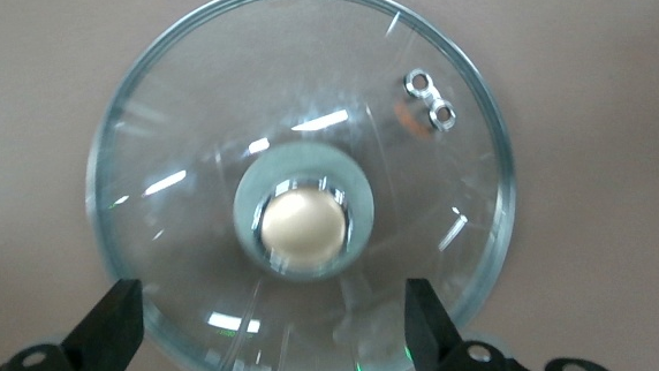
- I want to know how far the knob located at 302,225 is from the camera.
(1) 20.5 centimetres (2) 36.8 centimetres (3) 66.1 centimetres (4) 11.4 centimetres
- 1
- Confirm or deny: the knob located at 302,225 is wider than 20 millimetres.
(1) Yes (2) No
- 1
